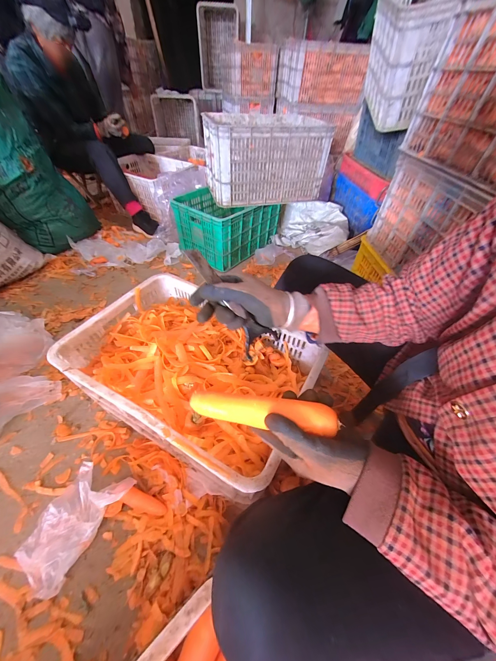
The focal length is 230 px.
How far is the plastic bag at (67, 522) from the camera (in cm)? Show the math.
Endpoints: (127, 478), (41, 599)
True span: about 32.4 cm
Apparent span = sqrt((127 - 41)^2 + (599 - 478)^2) = 148 px
Distance from the camera = focal length * true span / apparent span = 230 * 32.4 / 148 = 50.4 cm
